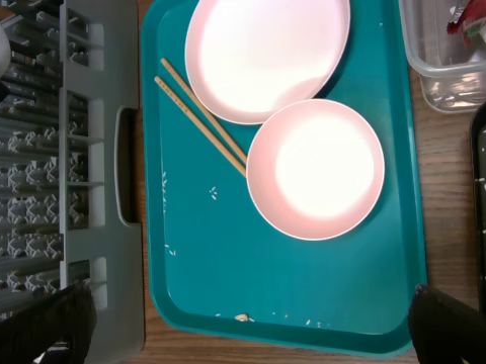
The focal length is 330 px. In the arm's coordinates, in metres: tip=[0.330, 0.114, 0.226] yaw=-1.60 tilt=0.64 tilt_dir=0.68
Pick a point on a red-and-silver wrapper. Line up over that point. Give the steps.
Red-and-silver wrapper: at (466, 15)
Where the gripper would land: (362, 228)
Offset right in the image ~ 0.076 m
Offset up in the image ~ 0.147 m
Image right, in the arm's axes = (cos(yaw), sin(yaw)) = (cos(-1.60), sin(-1.60)) = (-0.029, -1.000)
Image up, in the arm's axes = (-sin(yaw), cos(yaw)) = (1.000, -0.029)
Move = offset right * image right + offset up * image up = 0.076 * (-0.029, -1.000) + 0.147 * (1.000, -0.029) = (0.145, -0.080) m
Goal = tip + move = (0.330, 0.114) + (0.145, -0.080) = (0.475, 0.034) m
Length of the move = sqrt(0.145**2 + (-0.080)**2) = 0.166 m
Already lined up (within 0.02 m)? 0.166 >= 0.02, so no
